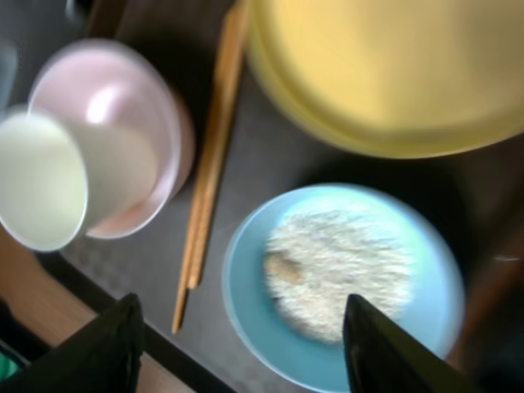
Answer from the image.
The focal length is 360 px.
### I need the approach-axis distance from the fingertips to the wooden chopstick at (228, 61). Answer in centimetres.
Estimated 17.6cm.

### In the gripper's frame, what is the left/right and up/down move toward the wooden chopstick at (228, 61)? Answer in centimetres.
Move 0.8cm to the left and 5.4cm up.

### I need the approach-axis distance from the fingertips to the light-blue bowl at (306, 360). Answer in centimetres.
Estimated 9.1cm.

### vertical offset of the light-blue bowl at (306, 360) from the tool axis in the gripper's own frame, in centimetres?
The gripper should go 12.0cm down.

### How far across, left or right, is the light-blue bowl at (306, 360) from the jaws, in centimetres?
My estimate is 4.3cm to the right.

